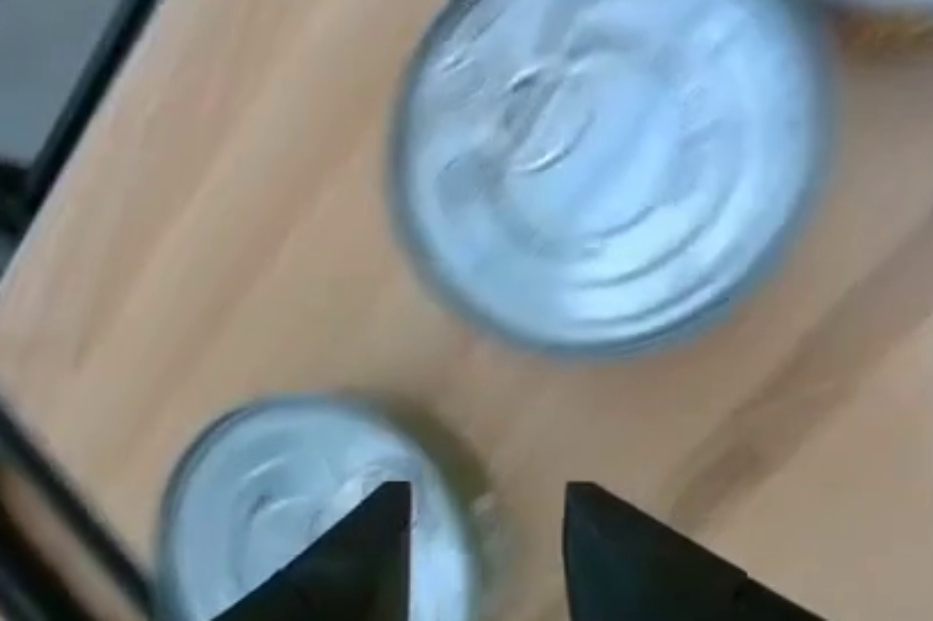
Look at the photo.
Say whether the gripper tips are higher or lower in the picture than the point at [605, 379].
lower
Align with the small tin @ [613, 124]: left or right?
right
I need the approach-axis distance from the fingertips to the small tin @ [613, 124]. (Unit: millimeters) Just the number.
57
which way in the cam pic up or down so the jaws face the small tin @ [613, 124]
up
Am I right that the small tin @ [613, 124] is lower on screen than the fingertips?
no
